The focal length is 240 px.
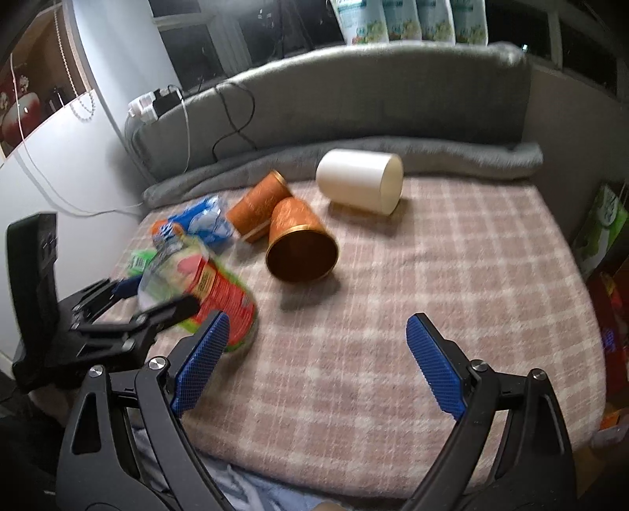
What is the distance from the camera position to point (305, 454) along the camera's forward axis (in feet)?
0.467

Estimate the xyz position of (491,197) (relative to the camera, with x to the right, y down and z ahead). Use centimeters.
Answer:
(24.7, -7.3, 27.0)

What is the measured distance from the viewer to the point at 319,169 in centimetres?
30.3

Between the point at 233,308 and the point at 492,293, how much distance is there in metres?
0.242

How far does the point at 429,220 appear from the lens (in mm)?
276

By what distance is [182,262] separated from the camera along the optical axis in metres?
0.167

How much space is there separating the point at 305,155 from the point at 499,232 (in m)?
0.309

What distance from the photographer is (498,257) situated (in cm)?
21.2

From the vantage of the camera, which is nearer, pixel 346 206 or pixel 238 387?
pixel 238 387

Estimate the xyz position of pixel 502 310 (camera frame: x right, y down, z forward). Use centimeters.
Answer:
(17.7, 5.8, 17.4)

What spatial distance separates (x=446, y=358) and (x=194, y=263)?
0.560 ft

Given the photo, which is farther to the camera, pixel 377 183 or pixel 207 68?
pixel 207 68

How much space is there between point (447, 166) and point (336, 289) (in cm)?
24.5

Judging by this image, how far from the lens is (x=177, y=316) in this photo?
0.140 m

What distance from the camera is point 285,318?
0.236 m

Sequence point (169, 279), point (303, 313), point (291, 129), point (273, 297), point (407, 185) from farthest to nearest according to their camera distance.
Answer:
point (291, 129), point (407, 185), point (273, 297), point (303, 313), point (169, 279)

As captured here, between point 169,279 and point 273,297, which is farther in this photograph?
point 273,297

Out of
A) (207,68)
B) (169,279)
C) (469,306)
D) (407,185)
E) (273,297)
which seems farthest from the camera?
(207,68)

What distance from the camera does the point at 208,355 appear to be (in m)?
0.086

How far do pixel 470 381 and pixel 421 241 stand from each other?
8.41 inches

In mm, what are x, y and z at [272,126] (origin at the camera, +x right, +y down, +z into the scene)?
(-74, -213, 380)

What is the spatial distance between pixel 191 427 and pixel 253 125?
0.452m

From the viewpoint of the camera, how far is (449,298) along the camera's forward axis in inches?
7.99
